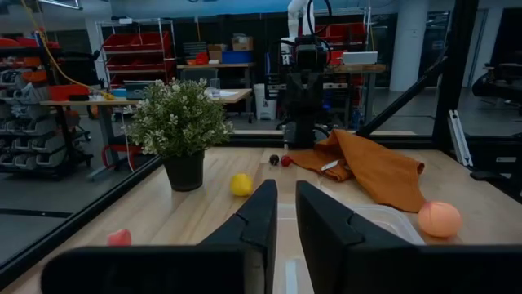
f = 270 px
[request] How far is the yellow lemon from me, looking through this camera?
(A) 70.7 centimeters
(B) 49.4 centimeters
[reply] B
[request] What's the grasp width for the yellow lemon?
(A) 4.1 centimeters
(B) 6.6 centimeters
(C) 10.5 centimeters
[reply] A
